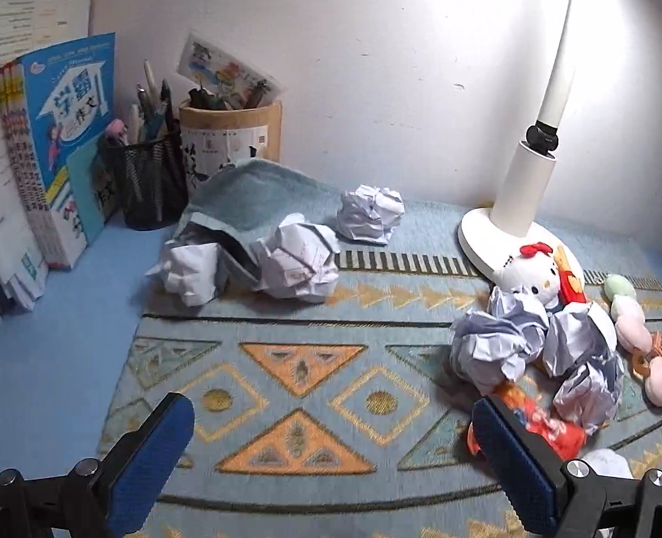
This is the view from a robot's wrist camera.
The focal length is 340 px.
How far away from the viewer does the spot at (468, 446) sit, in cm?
The spot at (468, 446) sits about 16.6 cm away.
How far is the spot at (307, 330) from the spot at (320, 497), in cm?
Somewhere around 11.2 cm.
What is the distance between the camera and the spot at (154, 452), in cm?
Around 7.4 cm.
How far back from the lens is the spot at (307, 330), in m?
0.225 m.
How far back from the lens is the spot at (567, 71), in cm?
Maybe 21.5 cm.
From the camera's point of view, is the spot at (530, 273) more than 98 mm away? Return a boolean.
true
